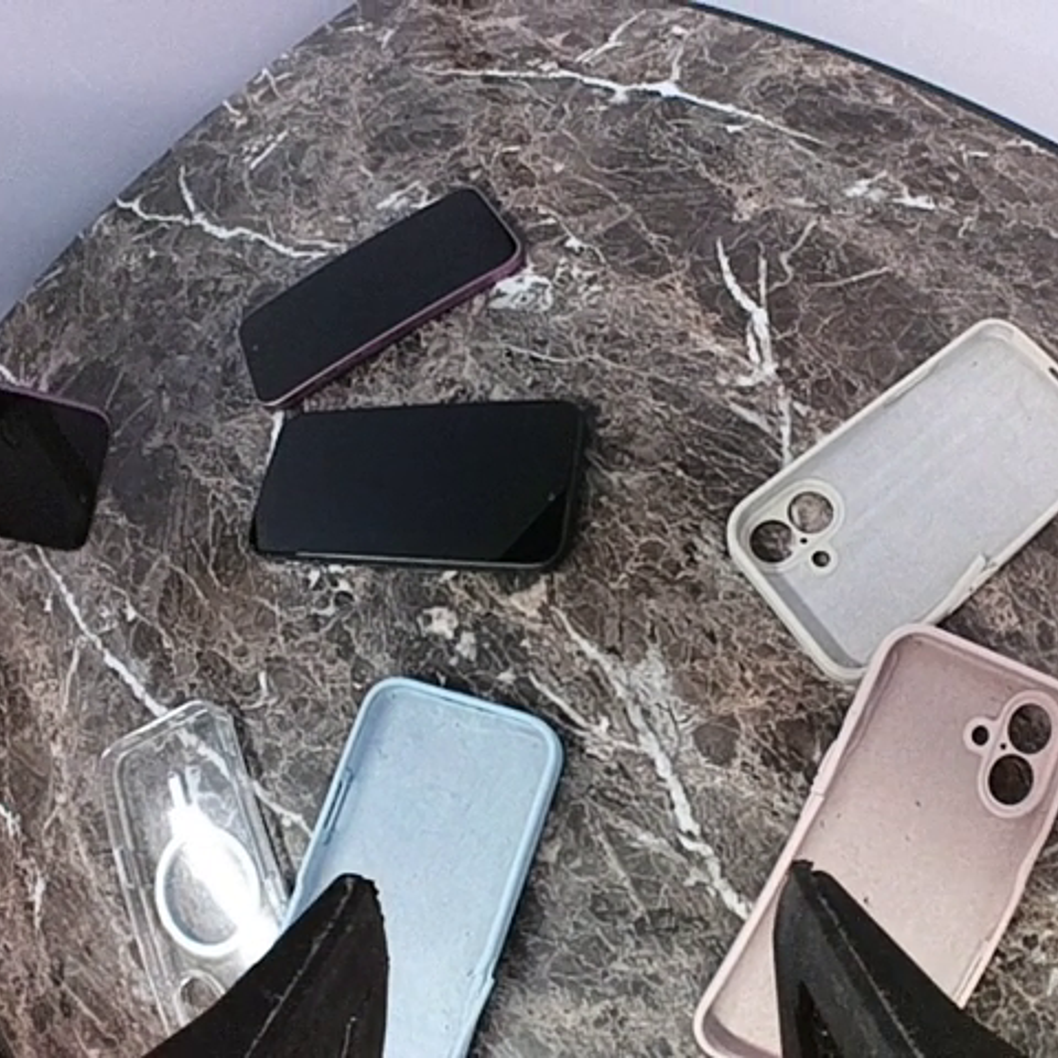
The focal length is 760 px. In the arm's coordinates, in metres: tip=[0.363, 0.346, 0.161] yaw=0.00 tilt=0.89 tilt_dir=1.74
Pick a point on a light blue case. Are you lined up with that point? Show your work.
Light blue case: at (426, 847)
Where the gripper would land if lowered vertically: (676, 876)
Error right in the image: about -0.084 m
Error up in the image: about 0.009 m
Image right, in the arm's axes = (cos(yaw), sin(yaw)) = (cos(0.00), sin(0.00)) = (1.000, 0.000)
Image up, in the arm's axes = (-sin(yaw), cos(yaw)) = (0.000, 1.000)
Move = error right * image right + error up * image up = -0.084 * (1.000, 0.000) + 0.009 * (0.000, 1.000) = (-0.084, 0.009) m
Target = tip + move = (0.363, 0.346) + (-0.084, 0.009) = (0.279, 0.355) m
Length of the move = sqrt((-0.084)^2 + 0.009^2) = 0.084 m
Lined up (within 0.02 m)? 0.084 >= 0.02, so no
